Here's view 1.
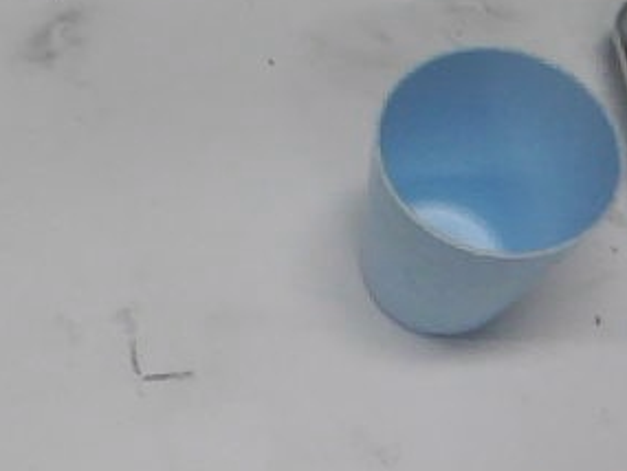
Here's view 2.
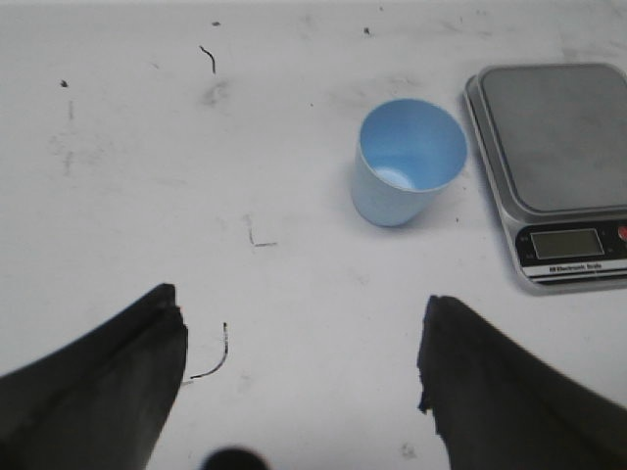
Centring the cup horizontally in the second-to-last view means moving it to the left.
